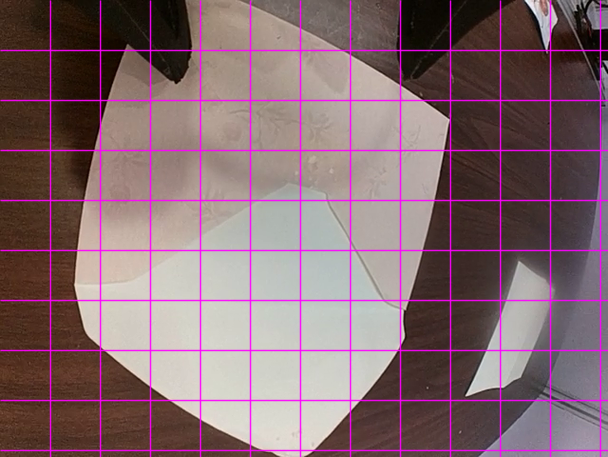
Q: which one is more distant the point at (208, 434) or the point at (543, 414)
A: The point at (543, 414)
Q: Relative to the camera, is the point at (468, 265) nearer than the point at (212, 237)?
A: No
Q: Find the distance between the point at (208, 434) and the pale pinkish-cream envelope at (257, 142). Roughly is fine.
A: 13cm
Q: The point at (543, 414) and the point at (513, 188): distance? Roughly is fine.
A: 65cm
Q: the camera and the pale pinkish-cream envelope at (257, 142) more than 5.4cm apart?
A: Yes
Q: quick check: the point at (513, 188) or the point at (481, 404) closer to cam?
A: The point at (513, 188)
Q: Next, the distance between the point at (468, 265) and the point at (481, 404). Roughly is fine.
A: 22cm
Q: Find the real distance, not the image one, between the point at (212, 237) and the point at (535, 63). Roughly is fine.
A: 33cm
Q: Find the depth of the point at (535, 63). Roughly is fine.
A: 23cm
